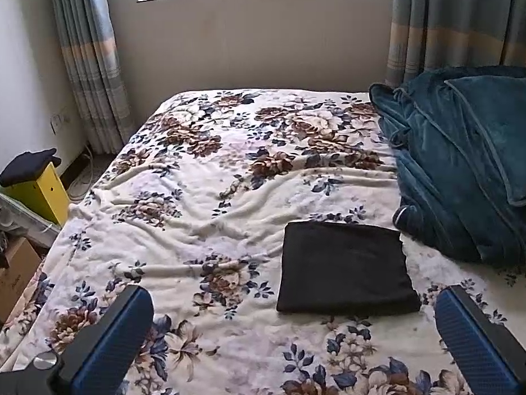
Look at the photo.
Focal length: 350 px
real distance the bed near (232, 367) to the black garment near (346, 268):
13.7 in
real distance the cardboard box near (2, 282) to the yellow box near (41, 187):
22.4 in
the yellow box near (41, 187) z distance from camera:
59.2 in
the bed near (232, 367) camera range:
24.8 in
